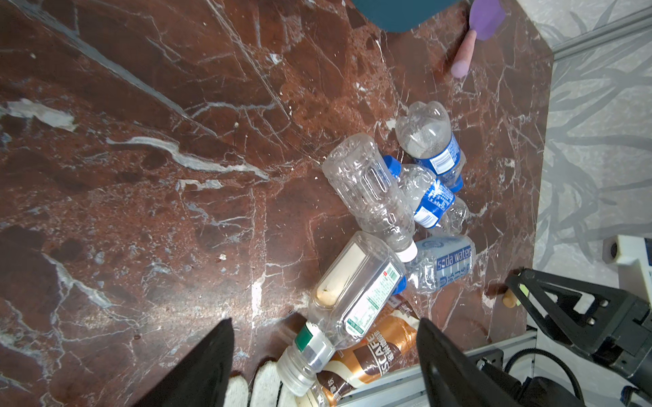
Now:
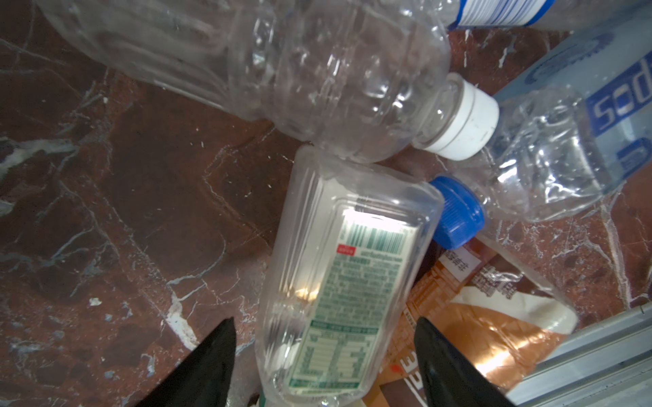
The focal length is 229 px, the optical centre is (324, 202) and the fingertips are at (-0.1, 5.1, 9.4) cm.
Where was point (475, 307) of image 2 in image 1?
[398, 317]
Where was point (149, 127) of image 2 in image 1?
[301, 189]
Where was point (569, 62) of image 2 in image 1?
[434, 246]
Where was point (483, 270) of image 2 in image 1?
[402, 305]
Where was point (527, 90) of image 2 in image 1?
[423, 248]
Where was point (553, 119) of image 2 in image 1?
[430, 260]
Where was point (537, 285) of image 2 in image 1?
[416, 315]
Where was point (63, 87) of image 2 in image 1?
[280, 155]
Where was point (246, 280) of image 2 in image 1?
[300, 279]
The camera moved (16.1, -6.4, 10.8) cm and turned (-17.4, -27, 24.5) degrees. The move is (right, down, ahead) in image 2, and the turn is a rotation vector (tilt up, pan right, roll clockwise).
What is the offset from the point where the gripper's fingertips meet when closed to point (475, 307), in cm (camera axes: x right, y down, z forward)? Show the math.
Same point in image 1: (398, 317)
Lens distortion: small, but non-square pixels can throw off triangulation
Estimated depth ≈ 10.4 cm
Right of the camera ≈ 6.9 cm
Down from the camera ≈ 4.4 cm
Offset = (right, down, depth) - fingertips = (6.9, 4.4, 10.4) - (-0.1, 5.1, 9.4) = (7.0, -0.7, 1.0) cm
Is that point where the fingertips would close? no
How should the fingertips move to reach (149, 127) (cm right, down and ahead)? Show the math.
Same point in image 1: (301, 189)
Lens distortion: small
With the camera's turn undone = (301, 189) rotated by (17.4, 27, -24.5) degrees = (392, 101)
Shift in x = 392 - 149 = 243 px
Pixels from centre = 392 - 324 = 68 px
Depth = (focal length * move right - pixels from centre * move ahead) / shift = (229 * 16.1 - 68 * 10.8) / 243 = (3686.9 - 734.4) / 243 = 2952.5 / 243 = 12.2 cm
Right of the camera ≈ -9.4 cm
Down from the camera ≈ -3.7 cm
Offset = (right, down, depth) - fingertips = (-9.4, -3.7, 12.2) - (-0.1, 5.1, 9.4) = (-9.3, -8.8, 2.8) cm
Is that point where the fingertips would close? no
